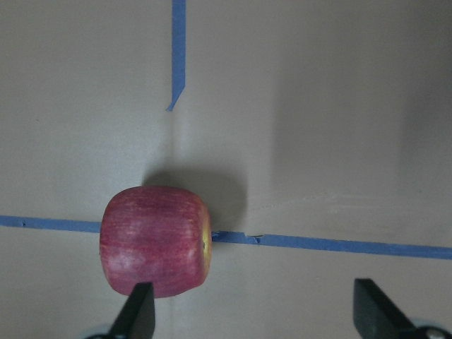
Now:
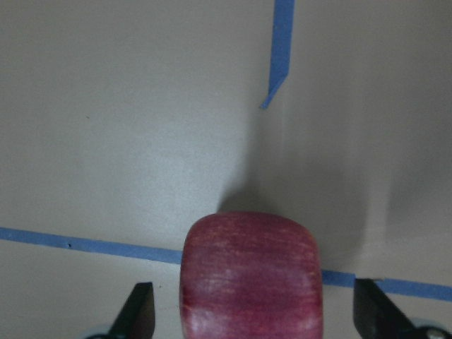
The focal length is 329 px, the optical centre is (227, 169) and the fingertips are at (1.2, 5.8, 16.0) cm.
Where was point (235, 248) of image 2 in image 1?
[139, 205]
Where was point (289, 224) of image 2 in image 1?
[182, 191]
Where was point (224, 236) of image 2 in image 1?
[133, 199]
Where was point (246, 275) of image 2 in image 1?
[145, 222]
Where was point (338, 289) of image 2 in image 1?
[232, 245]
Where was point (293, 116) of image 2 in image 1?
[191, 117]
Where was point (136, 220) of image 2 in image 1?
[78, 200]
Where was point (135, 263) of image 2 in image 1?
[79, 236]
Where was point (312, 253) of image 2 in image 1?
[193, 208]
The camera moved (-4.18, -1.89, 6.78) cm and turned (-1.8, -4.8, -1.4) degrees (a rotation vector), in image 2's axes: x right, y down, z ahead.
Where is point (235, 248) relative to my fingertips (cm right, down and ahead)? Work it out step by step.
Same point in image 1: (139, 205)
Lens distortion: small
Corrected for the turn = (139, 205) rotated by (1.8, 4.8, 1.4) degrees = (167, 192)
Parallax in x = 167 − 235 = -68 px
Pixels from centre = 167 − 227 = -60 px
Depth = (focal length × move right − pixels from centre × move ahead) ÷ parallax = (329 × (-4.18) − (-60) × 6.78) ÷ (-68) = (-1375.22 − (-406.8)) ÷ (-68) = -968.42 ÷ (-68) = 14.2 cm
Right of the camera = (x − centre x) × depth ÷ focal length = (235 − 227) × 14.2 ÷ 329 = 0.3 cm
Down from the camera = (y − centre y) × depth ÷ focal length = (248 − 169) × 14.2 ÷ 329 = 3.4 cm
Offset = (right, down, depth) − fingertips = (0.3, 3.4, 14.2) − (1.2, 5.8, 16.0) = (-0.9, -2.4, -1.8) cm
Would closing now pinch that exact spot? no
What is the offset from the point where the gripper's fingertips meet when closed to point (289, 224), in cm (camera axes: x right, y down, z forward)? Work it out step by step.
Same point in image 1: (182, 191)
Lens distortion: small
Corrected for the turn = (182, 191) rotated by (1.8, 4.8, 1.4) degrees = (209, 180)
Parallax in x = 209 − 289 = -80 px
Pixels from centre = 209 − 227 = -18 px
Depth = (focal length × move right − pixels from centre × move ahead) ÷ parallax = (329 × (-4.18) − (-18) × 6.78) ÷ (-80) = (-1375.22 − (-122.04)) ÷ (-80) = -1253.18 ÷ (-80) = 15.7 cm
Right of the camera = (x − centre x) × depth ÷ focal length = (289 − 227) × 15.7 ÷ 329 = 3.0 cm
Down from the camera = (y − centre y) × depth ÷ focal length = (224 − 169) × 15.7 ÷ 329 = 2.6 cm
Offset = (right, down, depth) − fingertips = (3.0, 2.6, 15.7) − (1.2, 5.8, 16.0) = (1.8, -3.2, -0.3) cm
Would closing now pinch that exact spot? no
